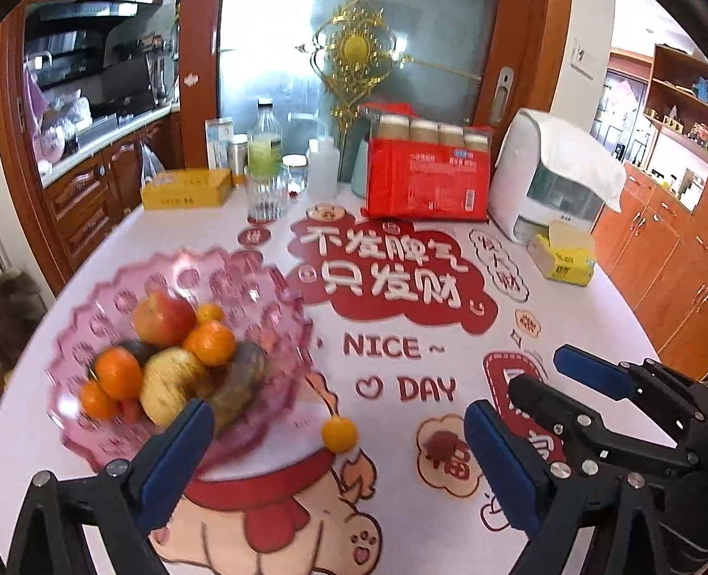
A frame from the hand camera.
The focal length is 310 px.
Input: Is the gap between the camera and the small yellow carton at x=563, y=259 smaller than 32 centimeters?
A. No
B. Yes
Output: A. No
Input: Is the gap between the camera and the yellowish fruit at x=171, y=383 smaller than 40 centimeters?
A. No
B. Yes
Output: B. Yes
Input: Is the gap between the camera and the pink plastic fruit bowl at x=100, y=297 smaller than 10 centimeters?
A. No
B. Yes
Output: A. No
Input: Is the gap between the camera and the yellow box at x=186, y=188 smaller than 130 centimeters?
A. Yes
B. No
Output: A. Yes
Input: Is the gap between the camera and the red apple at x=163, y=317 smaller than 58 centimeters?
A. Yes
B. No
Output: A. Yes
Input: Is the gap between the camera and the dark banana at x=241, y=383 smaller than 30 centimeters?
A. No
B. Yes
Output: B. Yes
